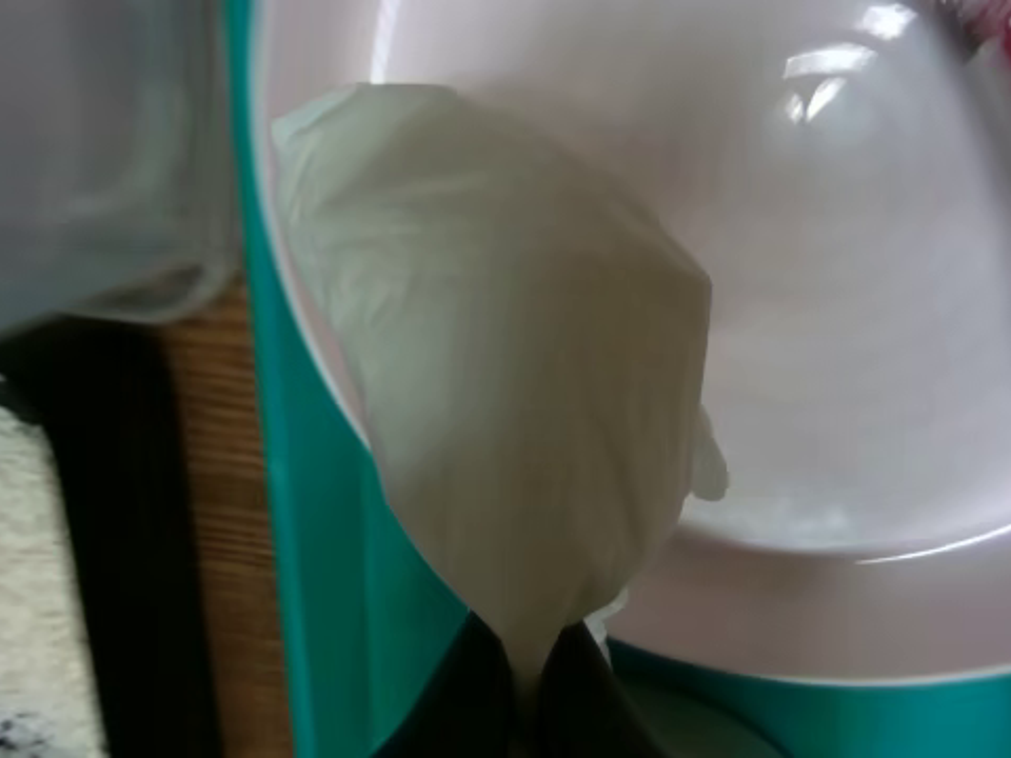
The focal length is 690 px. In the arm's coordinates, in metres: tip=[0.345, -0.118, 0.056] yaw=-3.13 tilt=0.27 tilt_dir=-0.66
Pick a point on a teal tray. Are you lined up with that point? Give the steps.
Teal tray: pixel (371, 613)
Spot straight below the gripper: (560, 511)
Error right in the image ≈ -0.051 m
Error up in the image ≈ -0.045 m
Image right, in the arm's axes = (cos(yaw), sin(yaw)) = (cos(-3.13), sin(-3.13)) = (-1.000, -0.012)
Image up, in the arm's axes = (-sin(yaw), cos(yaw)) = (0.012, -1.000)
Move = error right * image right + error up * image up = -0.051 * (-1.000, -0.012) + (-0.045) * (0.012, -1.000) = (0.050, 0.046) m
Target = tip + move = (0.345, -0.118) + (0.050, 0.046) = (0.395, -0.072) m
Length of the move = sqrt(0.050^2 + 0.046^2) = 0.068 m
Lined up (within 0.02 m)? 0.068 >= 0.02, so no
